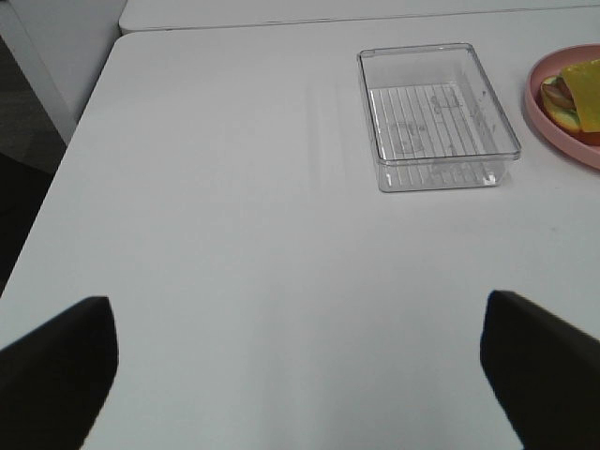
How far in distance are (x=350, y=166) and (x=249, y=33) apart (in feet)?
0.999

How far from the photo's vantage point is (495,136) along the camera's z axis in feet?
1.570

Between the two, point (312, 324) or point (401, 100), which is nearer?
point (312, 324)

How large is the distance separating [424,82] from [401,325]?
329mm

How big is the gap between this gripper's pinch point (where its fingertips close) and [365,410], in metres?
0.250

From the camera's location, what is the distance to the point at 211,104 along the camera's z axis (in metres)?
0.576

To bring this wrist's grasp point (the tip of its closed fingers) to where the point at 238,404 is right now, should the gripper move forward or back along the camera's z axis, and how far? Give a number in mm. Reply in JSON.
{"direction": "forward", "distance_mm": 222}

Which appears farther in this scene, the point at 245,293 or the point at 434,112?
the point at 434,112

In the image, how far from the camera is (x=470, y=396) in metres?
0.340

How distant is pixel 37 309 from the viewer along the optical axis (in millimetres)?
402

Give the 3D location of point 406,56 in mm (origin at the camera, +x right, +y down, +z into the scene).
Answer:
(128, -175, 551)

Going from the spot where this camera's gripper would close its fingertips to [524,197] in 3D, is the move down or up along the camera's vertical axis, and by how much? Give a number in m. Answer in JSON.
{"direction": "up", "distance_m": 0.038}

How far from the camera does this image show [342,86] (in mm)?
587

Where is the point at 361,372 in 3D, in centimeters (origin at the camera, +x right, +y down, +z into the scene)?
(4.8, 12.8, 35.3)

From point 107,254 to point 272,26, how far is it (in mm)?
423

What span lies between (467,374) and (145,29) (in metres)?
0.632

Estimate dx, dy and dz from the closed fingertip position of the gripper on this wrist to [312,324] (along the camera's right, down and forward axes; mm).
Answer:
(12, 67, 259)

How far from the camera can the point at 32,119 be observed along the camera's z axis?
5.937 ft

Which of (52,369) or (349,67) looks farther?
(349,67)

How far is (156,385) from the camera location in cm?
35.5

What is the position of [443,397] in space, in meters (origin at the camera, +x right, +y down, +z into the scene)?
(0.106, 0.141, 0.339)

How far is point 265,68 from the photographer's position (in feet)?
2.031

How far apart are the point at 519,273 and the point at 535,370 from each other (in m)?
0.337

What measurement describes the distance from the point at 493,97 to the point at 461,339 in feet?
0.840

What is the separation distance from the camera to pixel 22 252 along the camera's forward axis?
0.443m

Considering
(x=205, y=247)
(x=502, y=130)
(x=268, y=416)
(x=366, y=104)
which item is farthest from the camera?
(x=366, y=104)

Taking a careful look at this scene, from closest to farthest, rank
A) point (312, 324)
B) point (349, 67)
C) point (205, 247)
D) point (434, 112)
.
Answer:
1. point (312, 324)
2. point (205, 247)
3. point (434, 112)
4. point (349, 67)
